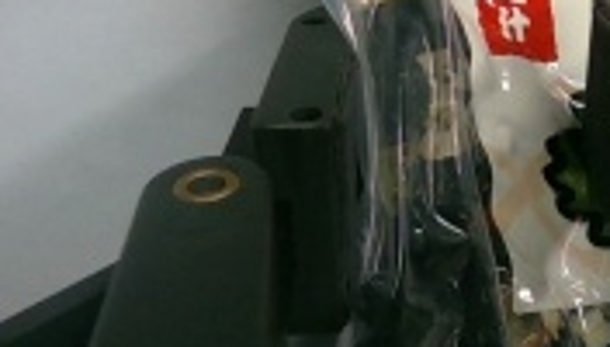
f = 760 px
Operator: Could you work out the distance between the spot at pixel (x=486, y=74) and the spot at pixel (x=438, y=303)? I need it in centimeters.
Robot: about 3.0 centimeters
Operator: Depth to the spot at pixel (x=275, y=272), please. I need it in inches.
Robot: about 2.6 inches
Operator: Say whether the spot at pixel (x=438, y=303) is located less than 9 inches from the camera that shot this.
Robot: yep
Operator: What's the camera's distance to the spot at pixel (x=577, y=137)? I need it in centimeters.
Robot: about 9.5 centimeters
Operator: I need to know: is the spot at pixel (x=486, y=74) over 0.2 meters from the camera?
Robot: nope
